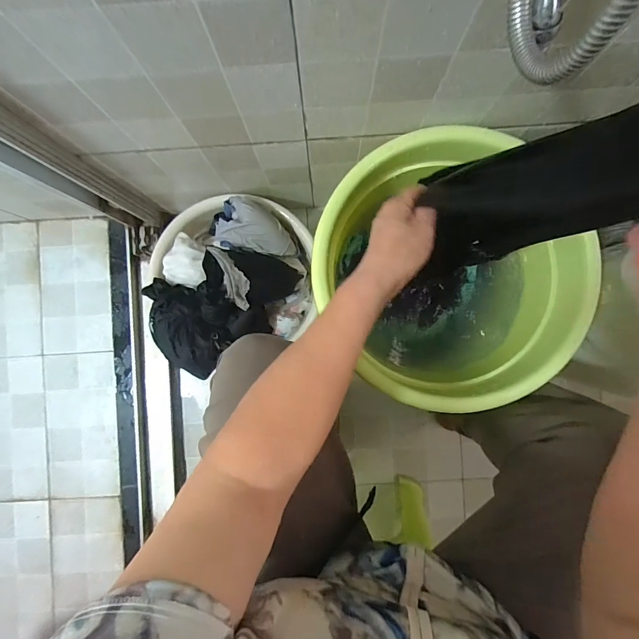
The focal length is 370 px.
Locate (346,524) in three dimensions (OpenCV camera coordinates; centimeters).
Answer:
(3.0, 23.0, 41.5)

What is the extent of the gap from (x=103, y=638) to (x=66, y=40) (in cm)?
43.5

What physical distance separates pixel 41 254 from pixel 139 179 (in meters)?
0.360

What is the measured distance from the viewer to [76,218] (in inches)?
30.58

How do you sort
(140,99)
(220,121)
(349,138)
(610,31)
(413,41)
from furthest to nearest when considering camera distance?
(349,138) → (220,121) → (140,99) → (413,41) → (610,31)

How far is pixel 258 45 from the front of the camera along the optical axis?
0.335 metres

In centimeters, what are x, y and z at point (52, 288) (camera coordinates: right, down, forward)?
(-56.0, -6.5, 77.5)

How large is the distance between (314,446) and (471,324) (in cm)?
39.1

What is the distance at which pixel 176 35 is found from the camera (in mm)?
318

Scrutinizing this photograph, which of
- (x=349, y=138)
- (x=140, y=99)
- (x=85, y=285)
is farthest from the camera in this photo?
(x=85, y=285)

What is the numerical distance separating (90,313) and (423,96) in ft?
2.389

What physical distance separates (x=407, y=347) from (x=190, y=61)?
0.462 m

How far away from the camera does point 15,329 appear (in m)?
0.781

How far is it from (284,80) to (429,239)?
22.8cm

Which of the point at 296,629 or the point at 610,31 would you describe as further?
the point at 296,629

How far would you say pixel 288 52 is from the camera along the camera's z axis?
343 mm

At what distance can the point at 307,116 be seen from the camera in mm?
450

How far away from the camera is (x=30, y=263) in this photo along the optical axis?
2.593 ft

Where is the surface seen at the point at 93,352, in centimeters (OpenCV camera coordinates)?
(-46.9, 6.9, 76.8)

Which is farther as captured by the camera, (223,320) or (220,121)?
(223,320)

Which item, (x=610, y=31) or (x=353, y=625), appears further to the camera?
(x=353, y=625)

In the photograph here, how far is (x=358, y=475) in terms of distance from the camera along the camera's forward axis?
0.804m

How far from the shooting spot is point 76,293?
769 mm
